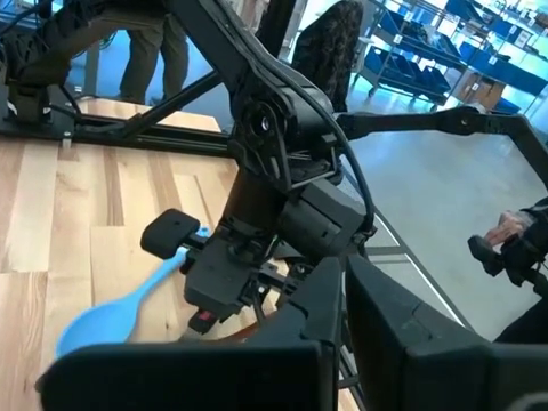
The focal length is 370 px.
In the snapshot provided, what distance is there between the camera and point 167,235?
0.394m

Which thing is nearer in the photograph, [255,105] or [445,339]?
[445,339]

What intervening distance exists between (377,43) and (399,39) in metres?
0.268

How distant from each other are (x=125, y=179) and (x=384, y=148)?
11.078 ft

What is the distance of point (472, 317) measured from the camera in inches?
80.05

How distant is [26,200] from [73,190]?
6.2 cm

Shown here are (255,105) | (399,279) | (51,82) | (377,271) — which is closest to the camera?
(377,271)

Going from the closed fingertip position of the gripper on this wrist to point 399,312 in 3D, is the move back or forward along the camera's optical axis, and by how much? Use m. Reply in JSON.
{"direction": "back", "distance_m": 0.040}

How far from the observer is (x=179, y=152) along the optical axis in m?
0.765

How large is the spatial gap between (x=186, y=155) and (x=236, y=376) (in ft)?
2.488

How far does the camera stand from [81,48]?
20.24 inches

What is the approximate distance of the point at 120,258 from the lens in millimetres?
511

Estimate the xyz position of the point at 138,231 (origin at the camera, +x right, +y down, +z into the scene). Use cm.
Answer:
(-19.6, 3.8, 56.1)

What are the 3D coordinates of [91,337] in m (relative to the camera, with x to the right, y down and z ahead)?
(-0.186, 0.136, 0.398)

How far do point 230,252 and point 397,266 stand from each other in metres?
2.047

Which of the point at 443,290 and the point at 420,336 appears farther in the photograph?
the point at 443,290

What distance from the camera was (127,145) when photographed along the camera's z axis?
71.8 centimetres

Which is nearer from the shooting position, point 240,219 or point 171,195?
point 240,219

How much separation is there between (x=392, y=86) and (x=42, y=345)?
4801 millimetres

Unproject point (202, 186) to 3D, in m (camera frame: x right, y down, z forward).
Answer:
(-0.129, -0.034, 0.697)

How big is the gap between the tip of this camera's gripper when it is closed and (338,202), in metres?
0.201

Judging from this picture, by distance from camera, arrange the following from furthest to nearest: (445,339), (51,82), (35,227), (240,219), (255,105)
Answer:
(51,82) > (35,227) > (240,219) > (255,105) > (445,339)

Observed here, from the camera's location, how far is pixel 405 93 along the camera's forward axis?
459.5 cm

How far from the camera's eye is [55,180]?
589 millimetres

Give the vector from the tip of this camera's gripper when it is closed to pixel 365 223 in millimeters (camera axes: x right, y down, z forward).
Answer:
(56, -5, 198)

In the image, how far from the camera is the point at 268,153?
11.87 inches

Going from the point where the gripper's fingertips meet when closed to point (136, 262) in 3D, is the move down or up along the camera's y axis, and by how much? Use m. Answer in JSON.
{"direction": "down", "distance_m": 0.056}
